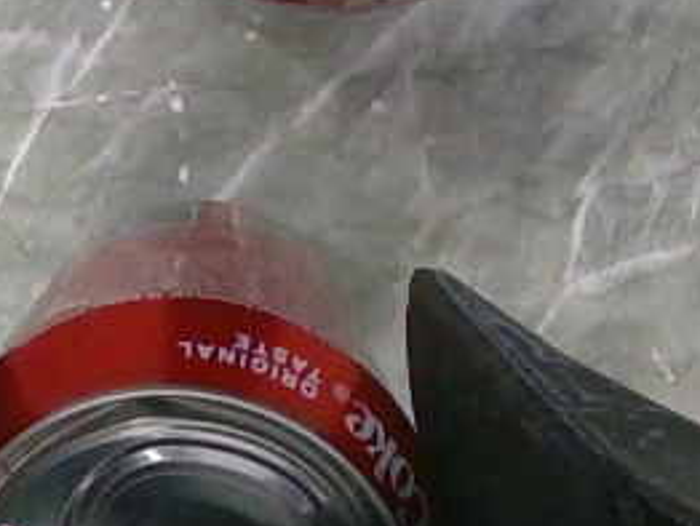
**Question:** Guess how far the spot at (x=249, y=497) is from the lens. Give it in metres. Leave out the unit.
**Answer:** 0.108

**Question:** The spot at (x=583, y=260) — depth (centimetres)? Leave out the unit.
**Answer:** 24.5

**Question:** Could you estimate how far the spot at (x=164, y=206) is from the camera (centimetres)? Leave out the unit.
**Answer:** 23.5

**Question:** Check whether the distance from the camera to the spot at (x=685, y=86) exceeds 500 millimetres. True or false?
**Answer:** false

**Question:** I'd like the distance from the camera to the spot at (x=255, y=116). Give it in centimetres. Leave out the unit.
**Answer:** 23.3

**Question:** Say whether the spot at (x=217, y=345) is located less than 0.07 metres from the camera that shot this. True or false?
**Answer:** false

